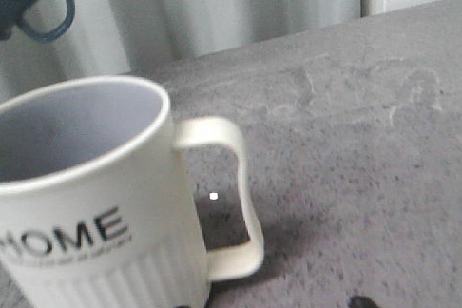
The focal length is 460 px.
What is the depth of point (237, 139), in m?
0.177
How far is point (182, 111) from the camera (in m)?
0.396
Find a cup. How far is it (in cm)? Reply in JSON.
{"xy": [80, 203], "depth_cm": 14.2}
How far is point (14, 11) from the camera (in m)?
0.240
